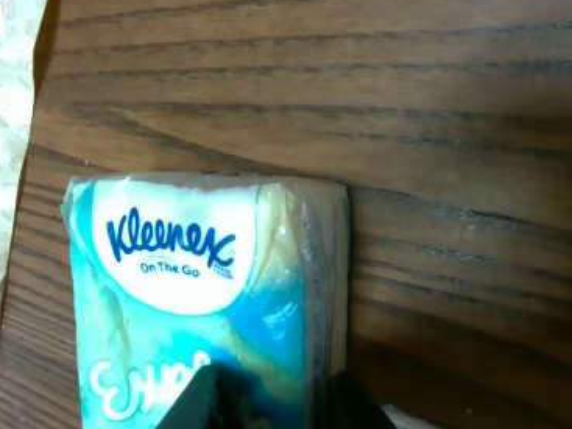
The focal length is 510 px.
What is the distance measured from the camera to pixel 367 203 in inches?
3.89

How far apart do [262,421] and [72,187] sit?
0.191ft

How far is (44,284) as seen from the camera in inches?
5.73

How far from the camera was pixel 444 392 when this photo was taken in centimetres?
9.6

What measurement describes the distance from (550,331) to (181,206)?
0.219ft

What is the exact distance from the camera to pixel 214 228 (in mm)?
84

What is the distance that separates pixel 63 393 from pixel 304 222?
106 millimetres

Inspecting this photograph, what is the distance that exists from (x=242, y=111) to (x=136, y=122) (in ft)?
0.100

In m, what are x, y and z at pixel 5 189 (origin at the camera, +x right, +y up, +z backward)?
(-0.080, 0.007, -0.145)

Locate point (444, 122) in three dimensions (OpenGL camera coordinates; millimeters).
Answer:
(29, 17, -90)

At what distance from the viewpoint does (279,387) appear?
0.271ft

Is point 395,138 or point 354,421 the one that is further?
point 395,138

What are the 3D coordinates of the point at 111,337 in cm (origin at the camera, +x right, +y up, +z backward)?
(-3.4, -2.4, -9.8)

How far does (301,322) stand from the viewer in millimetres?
82

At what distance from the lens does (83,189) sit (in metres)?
0.099

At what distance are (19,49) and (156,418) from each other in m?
0.098

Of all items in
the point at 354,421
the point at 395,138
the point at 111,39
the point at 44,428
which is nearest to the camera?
the point at 354,421

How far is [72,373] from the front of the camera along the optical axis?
144 millimetres

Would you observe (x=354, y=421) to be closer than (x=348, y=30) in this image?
Yes

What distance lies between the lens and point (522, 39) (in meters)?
0.083

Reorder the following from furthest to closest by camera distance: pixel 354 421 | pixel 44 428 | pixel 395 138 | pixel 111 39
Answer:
pixel 44 428, pixel 111 39, pixel 395 138, pixel 354 421

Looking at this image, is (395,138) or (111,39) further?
(111,39)

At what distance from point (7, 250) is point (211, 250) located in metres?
0.097
